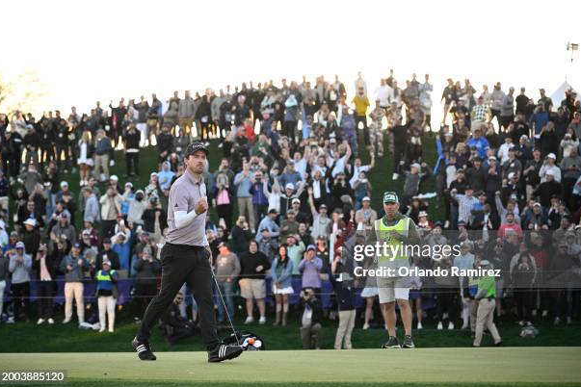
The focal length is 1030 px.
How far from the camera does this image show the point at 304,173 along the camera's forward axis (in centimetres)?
2814

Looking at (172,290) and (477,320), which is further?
(477,320)

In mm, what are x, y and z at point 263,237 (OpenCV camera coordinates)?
(-653, 1061, 25046)

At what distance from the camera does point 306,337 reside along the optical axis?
21016mm

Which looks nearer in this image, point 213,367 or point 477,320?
point 213,367

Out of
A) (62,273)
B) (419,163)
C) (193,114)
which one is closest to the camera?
(62,273)

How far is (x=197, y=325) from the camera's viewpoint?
22.7 m

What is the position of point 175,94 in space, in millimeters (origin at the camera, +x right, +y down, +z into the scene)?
(-4252, -3662, 38369)

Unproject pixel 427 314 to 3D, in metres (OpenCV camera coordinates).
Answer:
(2.98, 2.63, 22.52)

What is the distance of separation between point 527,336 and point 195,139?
2063 cm

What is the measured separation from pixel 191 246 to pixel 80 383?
2093mm

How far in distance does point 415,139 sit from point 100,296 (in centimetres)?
1240

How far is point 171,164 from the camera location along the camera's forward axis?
105ft

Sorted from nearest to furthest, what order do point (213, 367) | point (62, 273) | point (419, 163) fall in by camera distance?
point (213, 367)
point (62, 273)
point (419, 163)

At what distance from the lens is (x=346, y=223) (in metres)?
25.4

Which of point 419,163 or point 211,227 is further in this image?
point 419,163

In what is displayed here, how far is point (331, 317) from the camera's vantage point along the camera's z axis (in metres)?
23.1

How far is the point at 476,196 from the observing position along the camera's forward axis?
83.7 feet

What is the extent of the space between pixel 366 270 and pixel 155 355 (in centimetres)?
1150

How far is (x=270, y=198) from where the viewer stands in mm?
27671

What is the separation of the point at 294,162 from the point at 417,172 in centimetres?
347

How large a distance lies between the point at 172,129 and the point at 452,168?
13.2m

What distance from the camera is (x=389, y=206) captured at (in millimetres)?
12259
